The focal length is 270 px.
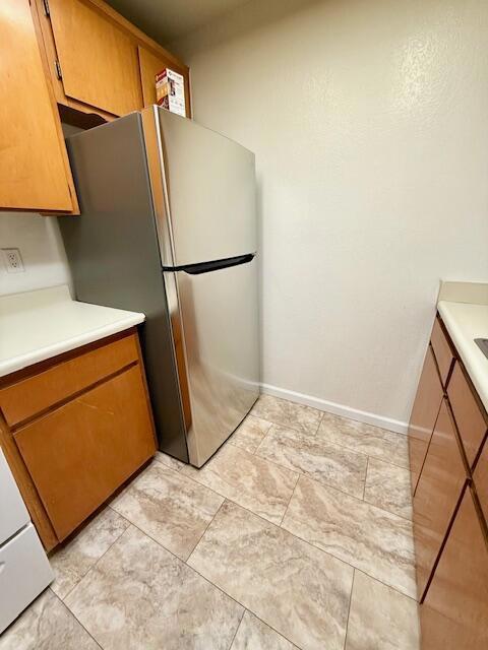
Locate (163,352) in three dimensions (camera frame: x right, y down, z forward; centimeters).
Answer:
(-37, 13, 122)

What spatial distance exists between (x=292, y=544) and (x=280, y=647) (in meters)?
0.30

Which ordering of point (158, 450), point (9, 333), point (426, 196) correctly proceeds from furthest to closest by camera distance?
1. point (158, 450)
2. point (426, 196)
3. point (9, 333)

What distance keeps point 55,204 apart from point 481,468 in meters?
1.58

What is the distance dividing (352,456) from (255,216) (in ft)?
4.78

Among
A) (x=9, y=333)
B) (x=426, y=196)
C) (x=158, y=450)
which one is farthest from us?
(x=158, y=450)

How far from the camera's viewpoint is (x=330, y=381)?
5.80ft

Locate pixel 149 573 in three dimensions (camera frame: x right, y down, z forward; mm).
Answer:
(-354, 936, 1007)

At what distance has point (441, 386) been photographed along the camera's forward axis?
0.96m

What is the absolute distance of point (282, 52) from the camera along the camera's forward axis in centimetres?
134

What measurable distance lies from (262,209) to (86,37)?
1.03 metres

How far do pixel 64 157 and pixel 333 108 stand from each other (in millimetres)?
1248

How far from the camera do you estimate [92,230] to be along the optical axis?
1.22 meters

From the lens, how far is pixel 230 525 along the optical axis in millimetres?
1164

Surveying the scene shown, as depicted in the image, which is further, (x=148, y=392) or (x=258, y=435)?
(x=258, y=435)

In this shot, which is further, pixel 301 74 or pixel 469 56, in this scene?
pixel 301 74

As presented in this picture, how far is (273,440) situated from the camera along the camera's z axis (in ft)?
5.34

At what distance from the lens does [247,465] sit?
1.46 metres

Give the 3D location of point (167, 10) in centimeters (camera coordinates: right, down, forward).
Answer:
(-39, -159, 135)

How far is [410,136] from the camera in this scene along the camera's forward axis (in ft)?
3.92

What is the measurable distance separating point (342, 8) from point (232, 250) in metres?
1.16

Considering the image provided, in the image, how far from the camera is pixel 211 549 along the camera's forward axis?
3.53 feet

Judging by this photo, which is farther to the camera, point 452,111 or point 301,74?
point 301,74
